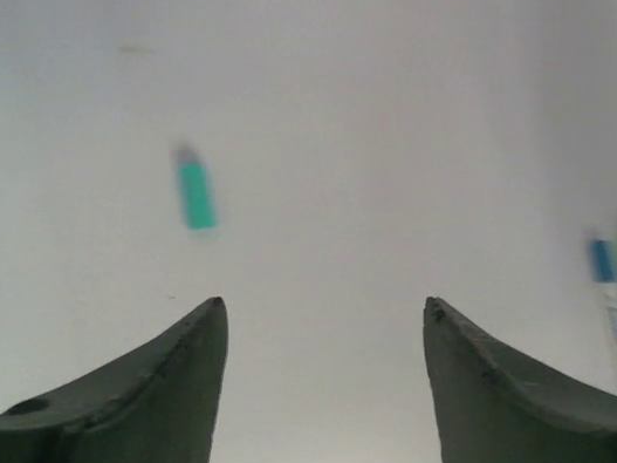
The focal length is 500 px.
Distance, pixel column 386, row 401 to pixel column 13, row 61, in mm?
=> 242 mm
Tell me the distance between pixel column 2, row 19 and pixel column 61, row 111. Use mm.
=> 40 mm
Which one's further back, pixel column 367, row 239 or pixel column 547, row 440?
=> Pixel column 367, row 239
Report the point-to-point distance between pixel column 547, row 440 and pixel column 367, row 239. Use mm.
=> 215 mm
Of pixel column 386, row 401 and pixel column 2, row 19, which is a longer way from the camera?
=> Pixel column 386, row 401
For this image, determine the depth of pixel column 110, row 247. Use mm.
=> 222 mm
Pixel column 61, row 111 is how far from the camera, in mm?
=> 214 mm
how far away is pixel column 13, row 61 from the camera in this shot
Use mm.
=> 206 mm
